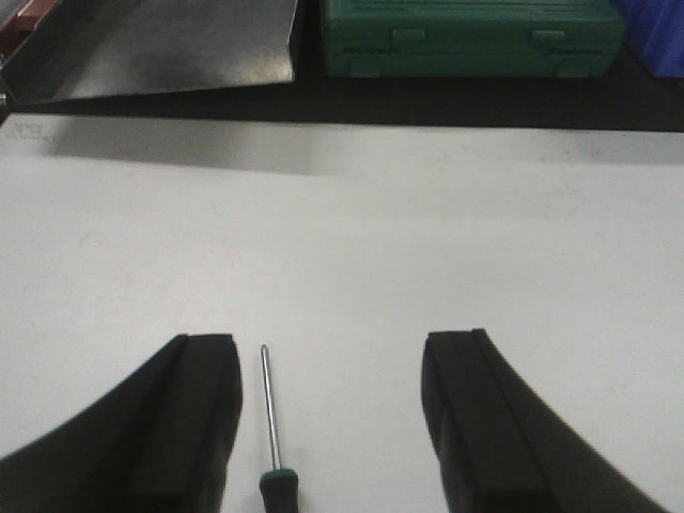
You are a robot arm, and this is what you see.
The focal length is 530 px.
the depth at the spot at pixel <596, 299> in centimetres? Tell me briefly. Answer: From the lens, the spot at pixel <596, 299> is about 46.7 centimeters away.
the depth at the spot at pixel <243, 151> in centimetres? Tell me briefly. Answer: From the lens, the spot at pixel <243, 151> is about 59.8 centimeters away.
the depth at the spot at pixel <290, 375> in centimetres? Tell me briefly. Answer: From the lens, the spot at pixel <290, 375> is about 41.1 centimeters away.
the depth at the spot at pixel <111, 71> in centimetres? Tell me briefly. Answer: From the lens, the spot at pixel <111, 71> is about 59.0 centimeters away.
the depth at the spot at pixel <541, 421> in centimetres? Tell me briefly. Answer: From the lens, the spot at pixel <541, 421> is about 8.1 centimeters away.
